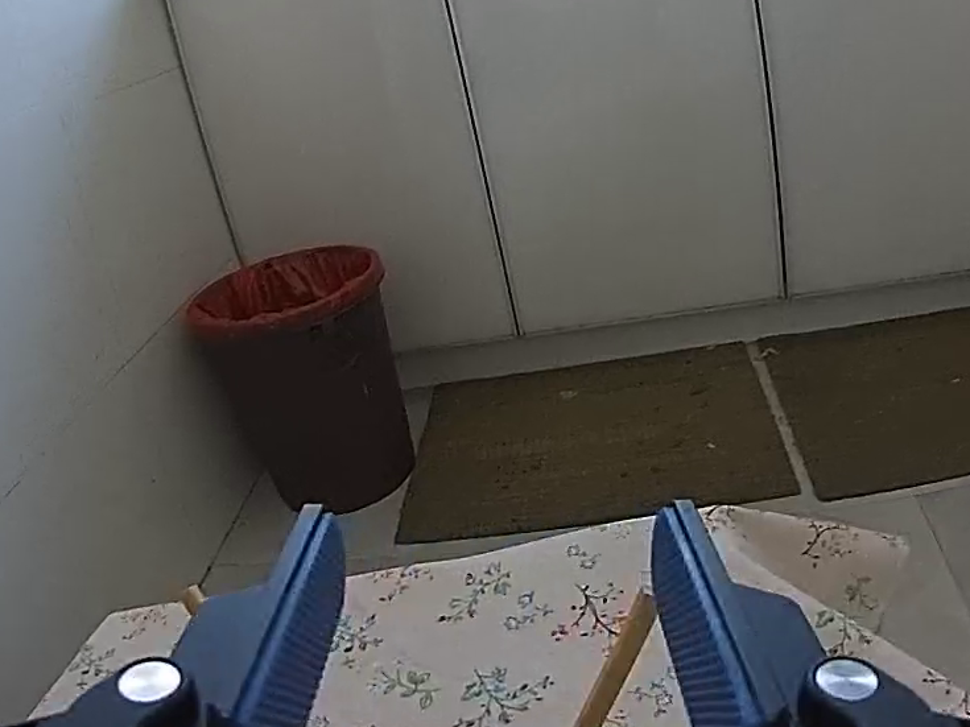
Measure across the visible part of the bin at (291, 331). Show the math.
Real size ≈ 21.9 cm
Edge pixels: (226, 396), (394, 369)
Apparent size = √((394 − 226)² + (396 − 369)²) = 170 px
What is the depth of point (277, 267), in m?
1.124
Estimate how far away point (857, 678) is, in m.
0.079
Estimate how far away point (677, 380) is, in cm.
117.9
